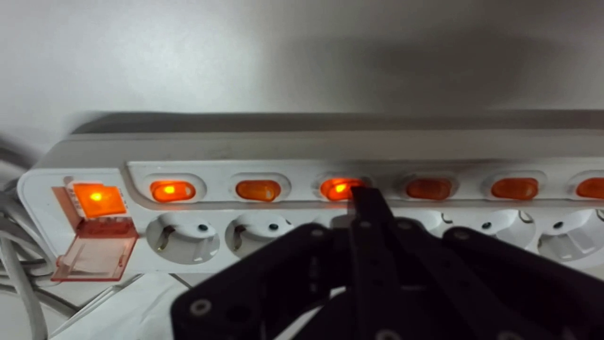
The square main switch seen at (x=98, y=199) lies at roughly 6.7 in from the camera.
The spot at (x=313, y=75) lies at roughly 6.9 in from the camera.
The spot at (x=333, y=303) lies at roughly 3.6 in from the camera.
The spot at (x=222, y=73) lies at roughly 6.8 in from the camera.
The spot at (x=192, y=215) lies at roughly 6.9 in from the camera.
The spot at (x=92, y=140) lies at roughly 6.9 in from the camera.
